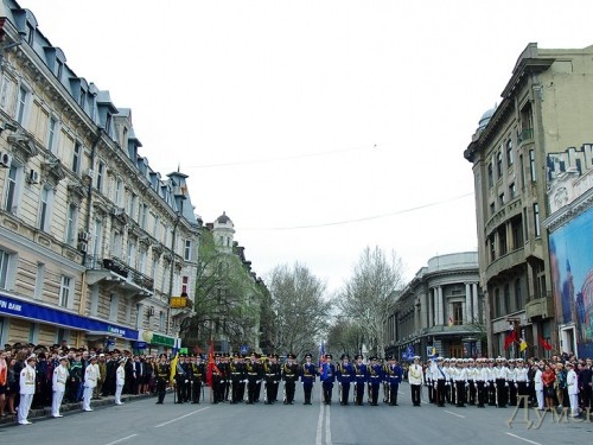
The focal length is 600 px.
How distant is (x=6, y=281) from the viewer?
24.0 metres

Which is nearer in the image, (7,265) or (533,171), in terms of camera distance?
(7,265)

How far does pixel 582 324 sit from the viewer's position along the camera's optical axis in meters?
30.1

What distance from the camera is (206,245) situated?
59.9 meters

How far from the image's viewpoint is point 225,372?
26.1 metres

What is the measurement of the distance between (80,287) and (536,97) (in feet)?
96.2

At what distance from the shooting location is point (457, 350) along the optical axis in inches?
2720

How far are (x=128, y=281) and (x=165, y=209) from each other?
13.3 meters

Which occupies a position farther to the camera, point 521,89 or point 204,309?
point 204,309

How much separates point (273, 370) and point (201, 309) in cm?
3278

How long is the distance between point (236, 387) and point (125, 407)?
15.0 feet

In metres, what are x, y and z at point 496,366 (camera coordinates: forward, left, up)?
(25.24, -8.51, -6.12)

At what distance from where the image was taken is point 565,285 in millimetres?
32326

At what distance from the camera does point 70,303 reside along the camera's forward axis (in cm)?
3032

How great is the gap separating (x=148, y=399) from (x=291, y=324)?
166 feet

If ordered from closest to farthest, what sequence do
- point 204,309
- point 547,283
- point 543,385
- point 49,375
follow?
point 49,375 < point 543,385 < point 547,283 < point 204,309

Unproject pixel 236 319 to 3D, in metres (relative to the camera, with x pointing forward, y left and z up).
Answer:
(55.69, 5.55, -9.03)

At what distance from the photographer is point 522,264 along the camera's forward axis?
131 feet

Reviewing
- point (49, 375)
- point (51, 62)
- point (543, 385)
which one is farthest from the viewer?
point (51, 62)

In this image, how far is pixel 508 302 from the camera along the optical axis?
4485 cm

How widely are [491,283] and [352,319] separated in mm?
29502

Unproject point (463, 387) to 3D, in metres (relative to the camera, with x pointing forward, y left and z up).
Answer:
(24.74, -6.95, -6.87)

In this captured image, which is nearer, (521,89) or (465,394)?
(465,394)
